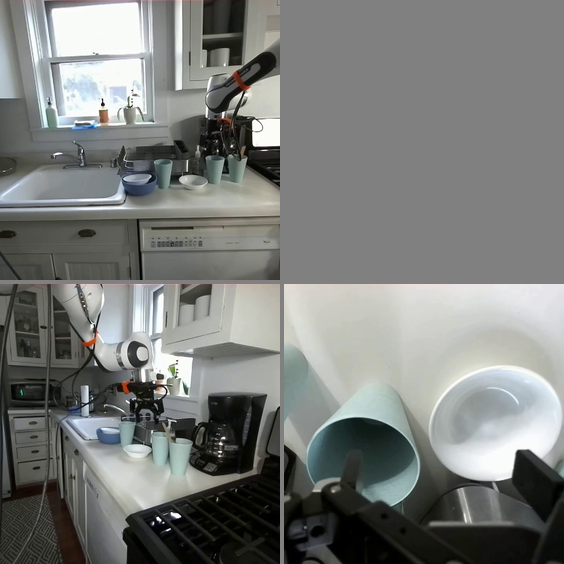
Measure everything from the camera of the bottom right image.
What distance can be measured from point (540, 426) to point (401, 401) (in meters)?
0.152

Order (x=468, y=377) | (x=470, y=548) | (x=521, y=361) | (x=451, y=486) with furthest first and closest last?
(x=451, y=486) → (x=521, y=361) → (x=468, y=377) → (x=470, y=548)

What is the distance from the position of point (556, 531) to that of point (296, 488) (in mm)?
377

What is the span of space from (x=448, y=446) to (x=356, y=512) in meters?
0.255

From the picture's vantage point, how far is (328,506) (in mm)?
105

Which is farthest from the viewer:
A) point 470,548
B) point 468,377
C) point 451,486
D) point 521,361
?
point 451,486

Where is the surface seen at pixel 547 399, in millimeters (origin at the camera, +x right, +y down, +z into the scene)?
(122, -25, 306)

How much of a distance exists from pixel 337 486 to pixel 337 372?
0.225 meters

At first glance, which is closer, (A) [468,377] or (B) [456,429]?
(A) [468,377]

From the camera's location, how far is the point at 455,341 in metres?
0.303

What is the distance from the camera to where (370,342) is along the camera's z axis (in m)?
0.298

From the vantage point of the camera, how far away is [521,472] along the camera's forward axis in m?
0.161

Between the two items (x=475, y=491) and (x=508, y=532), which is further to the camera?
(x=475, y=491)

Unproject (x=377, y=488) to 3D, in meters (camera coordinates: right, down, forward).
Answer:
(-0.039, 0.053, 0.232)

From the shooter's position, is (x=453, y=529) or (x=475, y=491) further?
(x=475, y=491)

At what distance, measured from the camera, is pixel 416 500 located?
40.0 cm

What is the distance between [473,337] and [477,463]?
5.62 inches

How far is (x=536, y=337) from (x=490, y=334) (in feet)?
0.152

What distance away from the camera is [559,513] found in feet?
0.325

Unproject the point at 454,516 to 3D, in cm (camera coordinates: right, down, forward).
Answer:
(3.0, 9.4, 29.7)

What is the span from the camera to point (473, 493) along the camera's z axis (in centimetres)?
31.7

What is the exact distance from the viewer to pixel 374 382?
0.318m

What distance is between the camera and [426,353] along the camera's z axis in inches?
12.07
